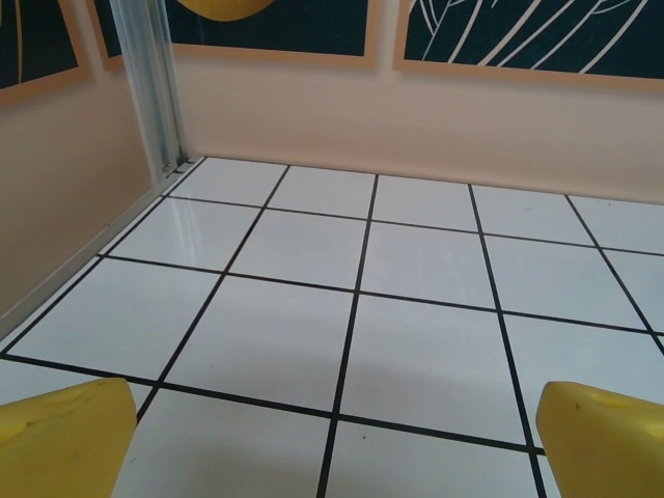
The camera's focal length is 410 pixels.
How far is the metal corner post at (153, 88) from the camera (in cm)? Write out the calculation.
Real size ≈ 5.0 cm
Endpoints: (132, 93), (175, 85)
Apparent size = √((175 − 132)² + (93 − 85)²) = 44 px
Depth = focal length × real size ÷ apparent size = 410 × 5.0 ÷ 44 = 46.6 cm
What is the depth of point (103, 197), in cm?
40.8
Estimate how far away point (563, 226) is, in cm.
37.9
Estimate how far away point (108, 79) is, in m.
0.411
